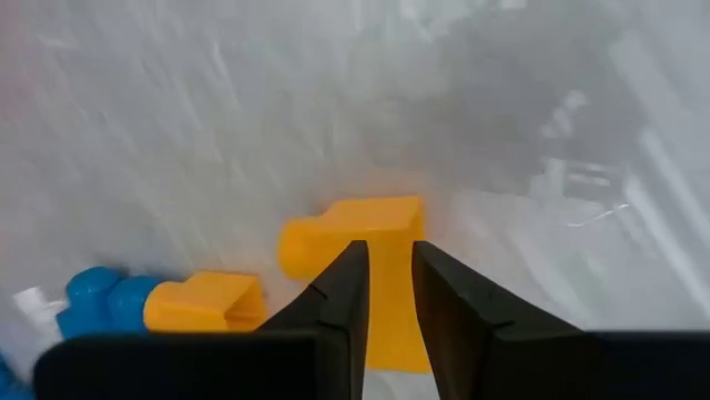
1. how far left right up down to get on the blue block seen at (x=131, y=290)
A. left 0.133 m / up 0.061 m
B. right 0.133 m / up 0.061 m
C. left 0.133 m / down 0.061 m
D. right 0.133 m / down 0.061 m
C
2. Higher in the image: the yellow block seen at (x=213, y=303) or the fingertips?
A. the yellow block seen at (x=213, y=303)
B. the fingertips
B
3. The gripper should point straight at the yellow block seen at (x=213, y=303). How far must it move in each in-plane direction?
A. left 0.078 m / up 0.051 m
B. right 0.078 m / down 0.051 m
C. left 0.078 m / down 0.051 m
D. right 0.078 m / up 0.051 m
C
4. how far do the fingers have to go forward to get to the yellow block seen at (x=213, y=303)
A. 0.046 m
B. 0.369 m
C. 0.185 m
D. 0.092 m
A
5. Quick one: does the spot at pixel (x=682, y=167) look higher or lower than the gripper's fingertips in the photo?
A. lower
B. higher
B
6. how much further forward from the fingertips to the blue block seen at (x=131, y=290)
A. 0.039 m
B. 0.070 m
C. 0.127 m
B
